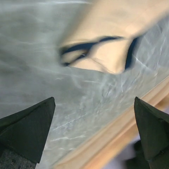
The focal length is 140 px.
**Question:** Where does the underwear at pixel 120,21 sit laterally compared with the fingertips? In inches, please. Format: JSON Count right as positive.
**Answer:** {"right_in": 1.4}

**Question:** Distance the end effector must still advance to draw level with the underwear at pixel 120,21? In inches, please. Format: JSON
**Answer:** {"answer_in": 4.7}

